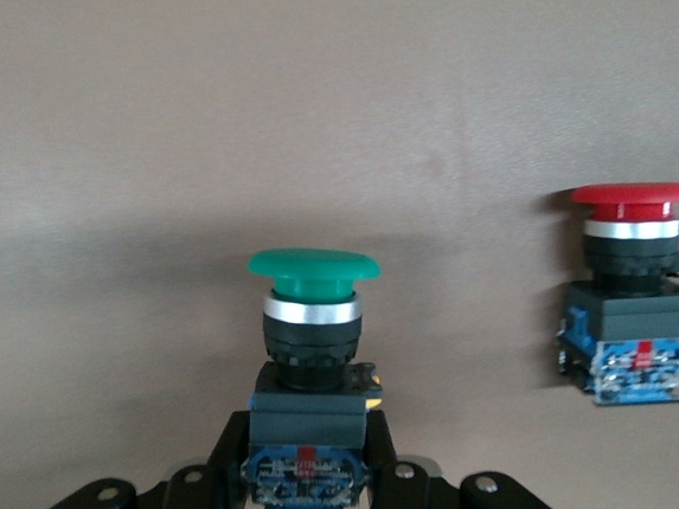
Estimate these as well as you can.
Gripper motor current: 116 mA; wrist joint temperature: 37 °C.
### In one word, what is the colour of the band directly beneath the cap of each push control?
Silver

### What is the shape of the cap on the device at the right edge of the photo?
Wide, flattened mushroom shape

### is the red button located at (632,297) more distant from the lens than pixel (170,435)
Nope

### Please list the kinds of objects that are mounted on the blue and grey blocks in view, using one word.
Buttons

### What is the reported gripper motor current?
The reported gripper motor current is 116 mA.

